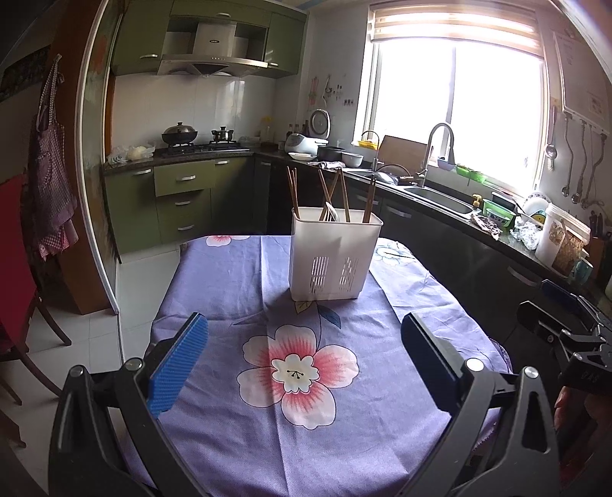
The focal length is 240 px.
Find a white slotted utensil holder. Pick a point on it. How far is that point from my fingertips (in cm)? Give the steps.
Where the fingertips would meet: at (303, 311), depth ≈ 13.1 cm
White slotted utensil holder: at (331, 255), depth ≈ 37.8 cm
Ahead = object depth - fingertip depth = 37.8 - 13.1 = 24.7 cm
Right of the fingertips ≈ 4.6 cm
Down from the fingertips ≈ -2.7 cm
Total distance = sqrt(ahead^2 + right^2 + down^2) = sqrt(24.7^2 + 4.6^2 + (-2.7)^2) = 25.3 cm
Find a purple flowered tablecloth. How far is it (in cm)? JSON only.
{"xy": [244, 283], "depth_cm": 45.2}
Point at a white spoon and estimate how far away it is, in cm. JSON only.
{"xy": [331, 212], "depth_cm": 38.8}
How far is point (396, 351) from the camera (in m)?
0.331
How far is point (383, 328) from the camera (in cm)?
37.7
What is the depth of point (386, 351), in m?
0.332
